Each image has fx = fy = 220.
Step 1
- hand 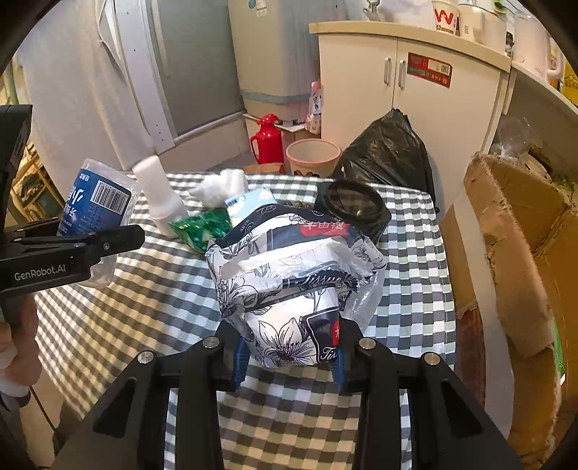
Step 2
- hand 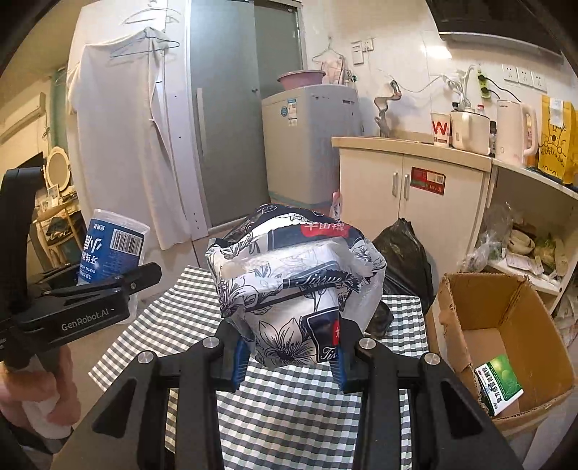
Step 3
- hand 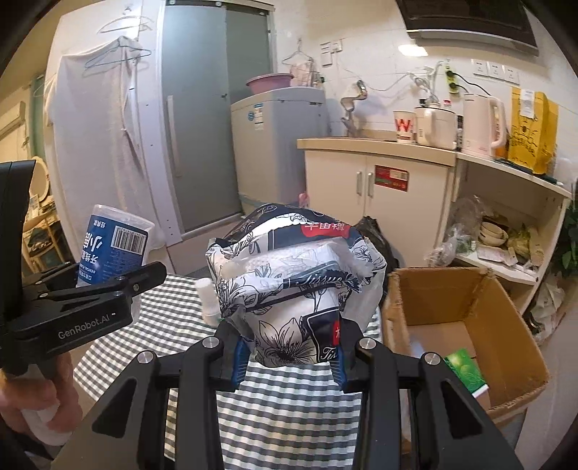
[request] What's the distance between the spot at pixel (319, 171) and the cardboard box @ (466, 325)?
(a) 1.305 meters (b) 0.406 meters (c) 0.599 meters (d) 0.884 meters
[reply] d
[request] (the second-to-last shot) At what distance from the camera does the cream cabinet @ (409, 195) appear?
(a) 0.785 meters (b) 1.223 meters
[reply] a
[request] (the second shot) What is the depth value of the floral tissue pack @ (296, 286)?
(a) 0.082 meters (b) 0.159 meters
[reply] a
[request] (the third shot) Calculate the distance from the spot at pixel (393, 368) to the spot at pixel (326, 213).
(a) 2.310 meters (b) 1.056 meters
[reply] b
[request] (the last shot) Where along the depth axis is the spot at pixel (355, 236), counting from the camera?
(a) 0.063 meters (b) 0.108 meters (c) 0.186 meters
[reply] b
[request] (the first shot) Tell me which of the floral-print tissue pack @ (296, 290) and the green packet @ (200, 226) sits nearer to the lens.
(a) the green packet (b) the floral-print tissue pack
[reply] b
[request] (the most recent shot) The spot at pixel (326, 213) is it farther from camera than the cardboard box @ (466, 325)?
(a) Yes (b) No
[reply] a
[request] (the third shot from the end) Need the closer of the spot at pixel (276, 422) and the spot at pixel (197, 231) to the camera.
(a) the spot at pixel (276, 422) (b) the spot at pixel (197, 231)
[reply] a
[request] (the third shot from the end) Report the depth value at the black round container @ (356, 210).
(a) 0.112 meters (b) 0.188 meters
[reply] b
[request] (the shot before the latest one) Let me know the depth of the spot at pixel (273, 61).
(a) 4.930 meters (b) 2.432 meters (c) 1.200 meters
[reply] c
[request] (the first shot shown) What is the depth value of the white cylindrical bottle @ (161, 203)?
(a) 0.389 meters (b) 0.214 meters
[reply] b
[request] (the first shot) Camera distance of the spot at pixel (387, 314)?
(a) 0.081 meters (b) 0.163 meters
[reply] b
